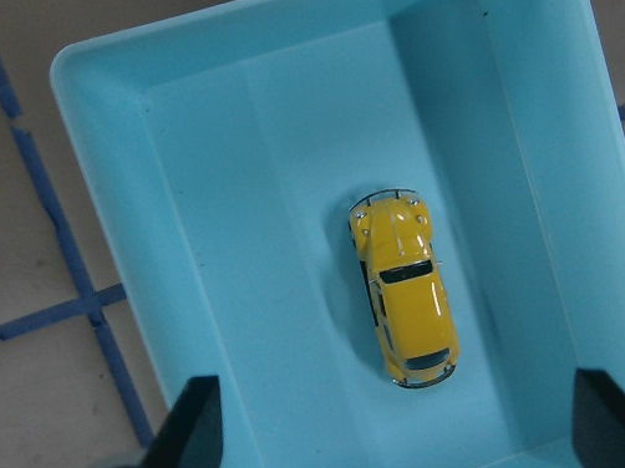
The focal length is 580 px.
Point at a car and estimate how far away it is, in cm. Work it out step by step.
Position in the image: (390, 220)
Opposite edges: (382, 191), (427, 386)
Size in pixels = sqrt((427 - 382)^2 + (386 - 191)^2) = 200 px
True size: about 12.3 cm
Distance = focal length * true size / size in pixels = 580 * 12.3 / 200 = 35.7 cm
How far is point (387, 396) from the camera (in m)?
0.370
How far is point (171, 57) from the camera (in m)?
0.296
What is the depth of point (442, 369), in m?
0.345
